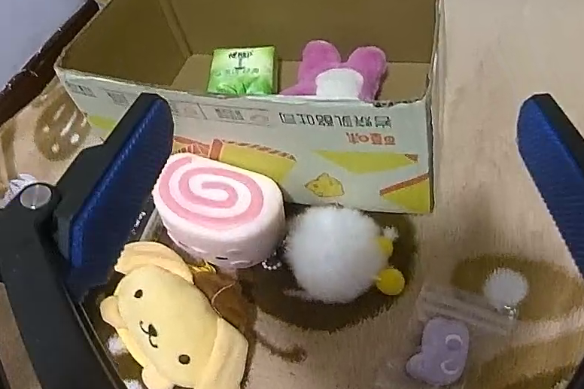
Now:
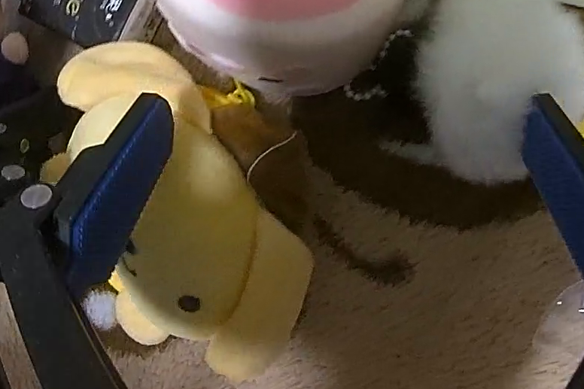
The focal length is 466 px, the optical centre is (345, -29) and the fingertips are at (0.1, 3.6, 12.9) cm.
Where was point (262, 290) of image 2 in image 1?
[221, 356]
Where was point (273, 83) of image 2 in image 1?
[223, 259]
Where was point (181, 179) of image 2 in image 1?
[176, 299]
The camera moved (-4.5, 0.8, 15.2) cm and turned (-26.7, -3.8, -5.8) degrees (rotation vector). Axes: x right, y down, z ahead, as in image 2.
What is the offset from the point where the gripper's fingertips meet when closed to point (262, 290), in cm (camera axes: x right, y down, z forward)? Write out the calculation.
In image 1: (221, 356)
Lens distortion: too large to triangulate
Depth by eye ≈ 10.3 cm
Right of the camera ≈ -2.3 cm
Down from the camera ≈ 8.6 cm
Offset = (right, down, depth) − fingertips = (-2.3, 8.6, 10.3) − (0.1, 3.6, 12.9) = (-2.4, 5.0, -2.6) cm
Would the fingertips close on that exact spot? no
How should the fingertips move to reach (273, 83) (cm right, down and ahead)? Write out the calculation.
In image 1: (223, 259)
Lens distortion: too large to triangulate
Depth by eye ≈ 13.9 cm
Right of the camera = (x − centre x) × depth ÷ focal length = (273 − 345) × 13.9 ÷ 466 = -2.1 cm
Down from the camera = (y − centre y) × depth ÷ focal length = (83 − (-29)) × 13.9 ÷ 466 = 3.3 cm
Offset = (right, down, depth) − fingertips = (-2.1, 3.3, 13.9) − (0.1, 3.6, 12.9) = (-2.2, -0.3, 1.0) cm
Would the fingertips close on that exact spot? maybe
